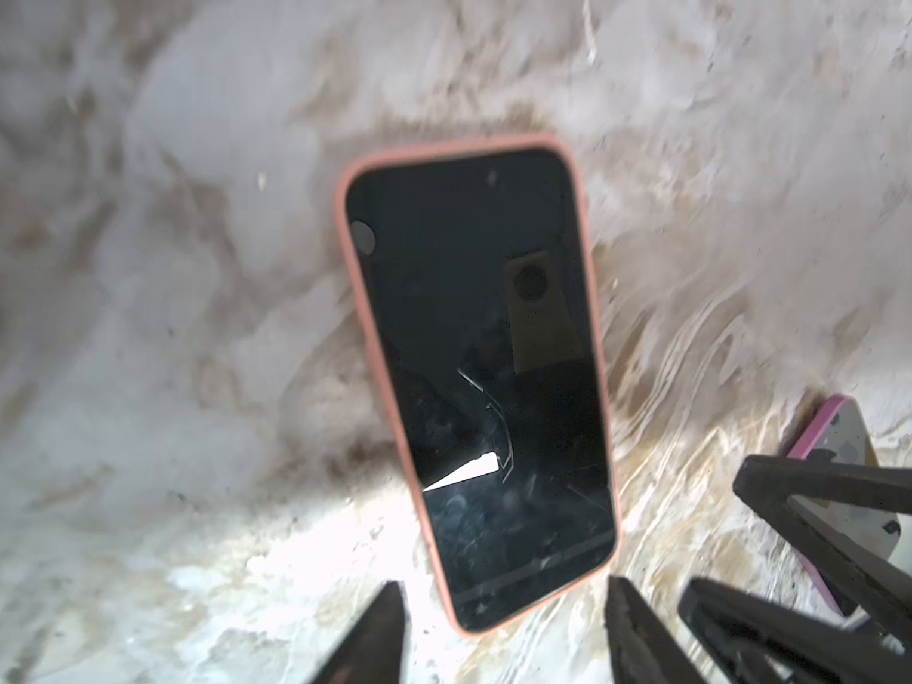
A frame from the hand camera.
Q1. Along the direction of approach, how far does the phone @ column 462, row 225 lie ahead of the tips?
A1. Still 6.2 cm.

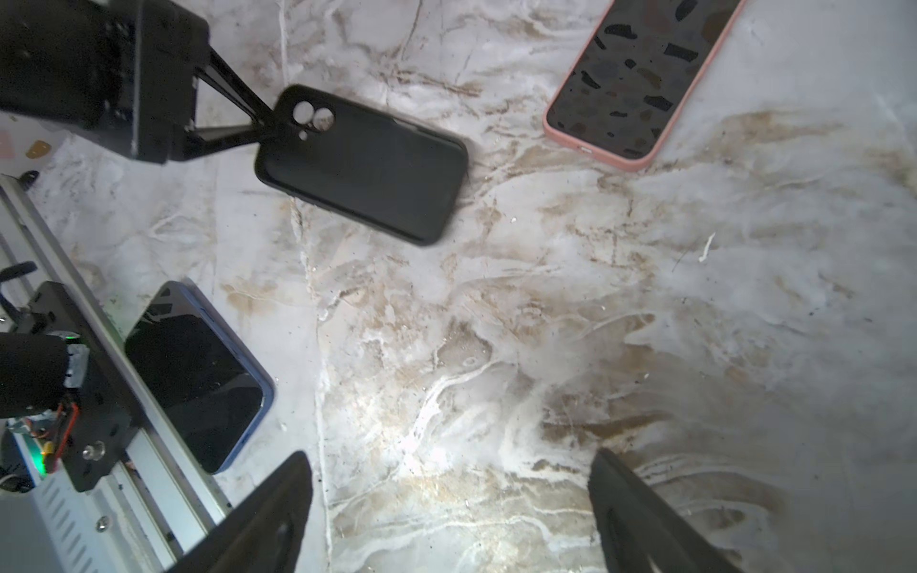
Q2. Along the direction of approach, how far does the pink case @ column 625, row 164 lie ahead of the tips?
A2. Still 14.3 cm.

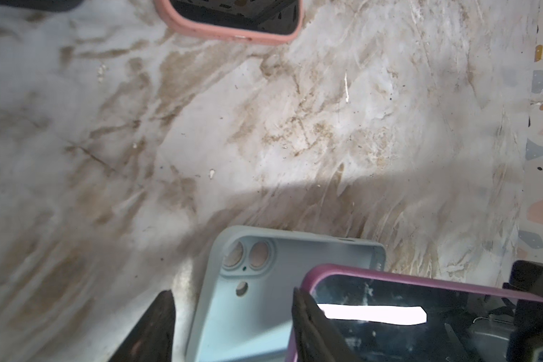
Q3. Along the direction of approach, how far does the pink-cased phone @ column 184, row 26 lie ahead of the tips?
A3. Still 4.9 cm.

